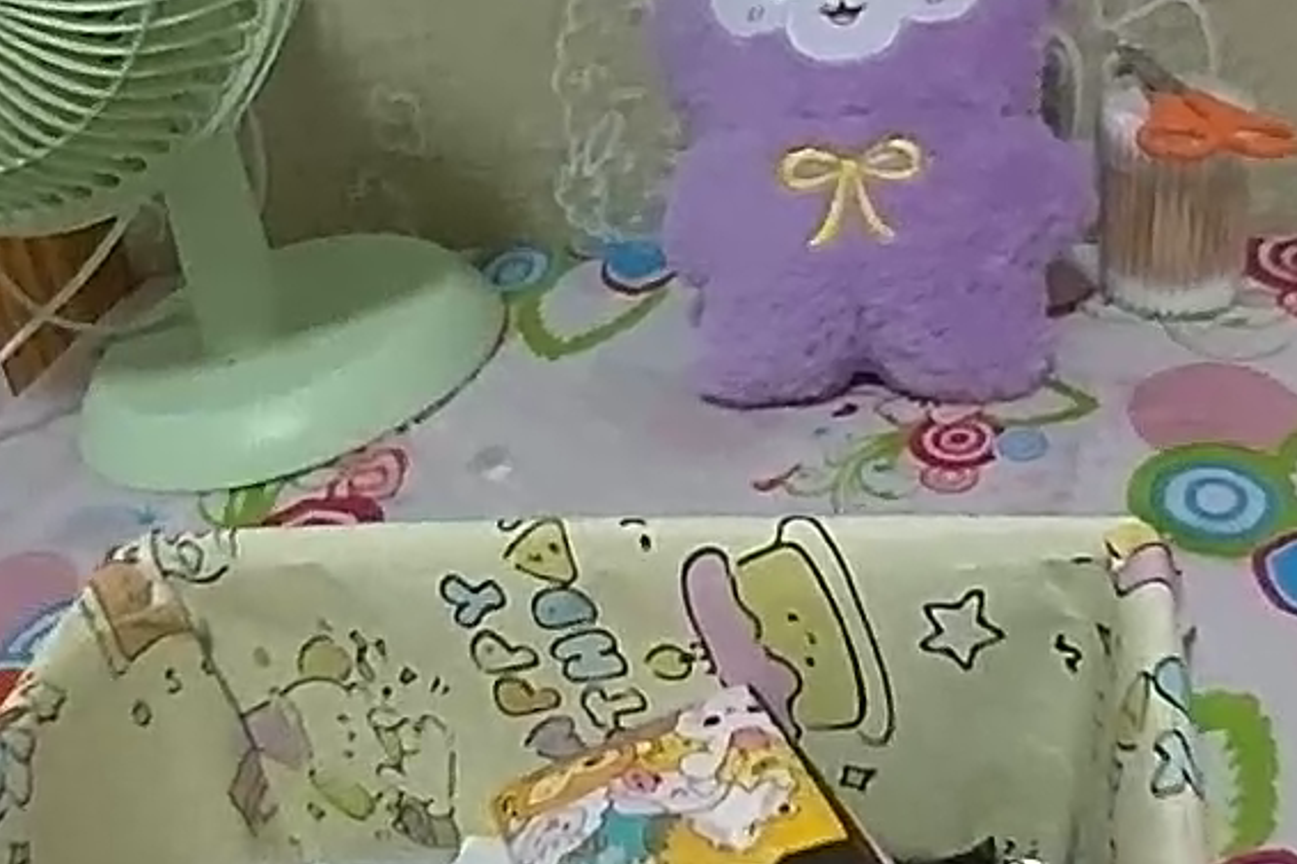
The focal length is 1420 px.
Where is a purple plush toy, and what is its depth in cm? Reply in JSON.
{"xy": [883, 198], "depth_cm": 42.9}
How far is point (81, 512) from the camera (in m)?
0.466
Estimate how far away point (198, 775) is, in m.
0.264
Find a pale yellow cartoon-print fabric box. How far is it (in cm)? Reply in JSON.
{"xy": [232, 704], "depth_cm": 27.2}
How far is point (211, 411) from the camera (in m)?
0.469
